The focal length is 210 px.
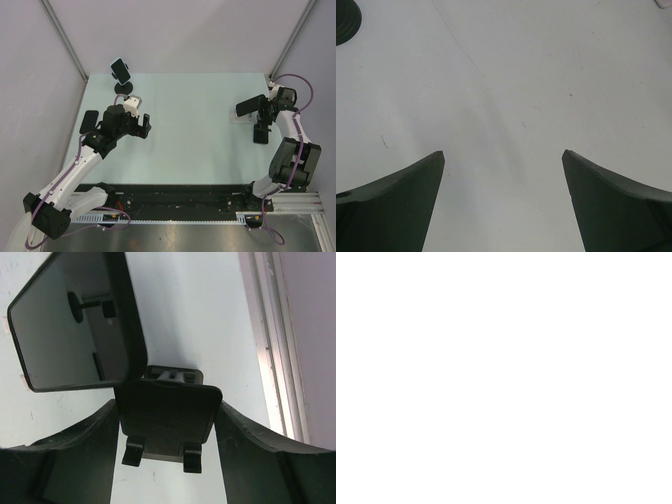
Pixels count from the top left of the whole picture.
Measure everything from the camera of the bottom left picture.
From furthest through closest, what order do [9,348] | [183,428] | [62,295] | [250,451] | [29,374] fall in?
[9,348] > [29,374] > [183,428] > [62,295] > [250,451]

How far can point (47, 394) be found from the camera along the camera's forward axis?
0.257 m

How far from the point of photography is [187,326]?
25.1 cm

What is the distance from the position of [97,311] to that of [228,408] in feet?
0.287

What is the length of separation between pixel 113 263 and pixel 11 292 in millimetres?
235

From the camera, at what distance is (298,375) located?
1.014 ft

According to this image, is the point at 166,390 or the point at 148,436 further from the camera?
the point at 148,436

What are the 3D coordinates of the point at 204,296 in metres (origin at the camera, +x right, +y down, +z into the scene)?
(0.041, -0.101, 0.248)

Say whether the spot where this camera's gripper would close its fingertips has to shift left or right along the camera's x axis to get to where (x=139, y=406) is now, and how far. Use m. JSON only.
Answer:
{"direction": "left", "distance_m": 0.019}

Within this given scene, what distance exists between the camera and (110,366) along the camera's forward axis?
9.7 centimetres

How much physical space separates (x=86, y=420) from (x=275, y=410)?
0.880 feet

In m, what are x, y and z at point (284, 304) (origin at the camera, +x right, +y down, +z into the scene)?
(0.164, -0.108, 0.292)

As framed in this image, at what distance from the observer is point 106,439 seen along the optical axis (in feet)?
0.347

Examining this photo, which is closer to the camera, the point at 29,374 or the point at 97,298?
the point at 97,298

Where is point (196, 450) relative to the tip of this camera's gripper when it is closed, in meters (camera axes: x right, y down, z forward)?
(0.021, 0.037, 0.006)

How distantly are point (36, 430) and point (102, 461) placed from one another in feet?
0.706

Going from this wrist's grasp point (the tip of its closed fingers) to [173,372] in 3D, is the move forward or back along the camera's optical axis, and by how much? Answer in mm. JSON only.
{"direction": "forward", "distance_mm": 102}

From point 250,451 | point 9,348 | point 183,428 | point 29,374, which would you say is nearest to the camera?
point 250,451

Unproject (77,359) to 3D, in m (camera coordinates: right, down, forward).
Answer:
(-0.053, -0.011, 0.116)

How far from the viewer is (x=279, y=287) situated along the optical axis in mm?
285

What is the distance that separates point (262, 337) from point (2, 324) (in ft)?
1.083

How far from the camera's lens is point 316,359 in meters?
0.271

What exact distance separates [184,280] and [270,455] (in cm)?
23.2

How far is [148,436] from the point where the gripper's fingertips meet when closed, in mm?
30

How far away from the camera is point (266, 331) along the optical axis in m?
0.277

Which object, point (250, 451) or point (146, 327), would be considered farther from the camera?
point (146, 327)

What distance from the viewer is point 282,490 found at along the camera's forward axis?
0.061 m
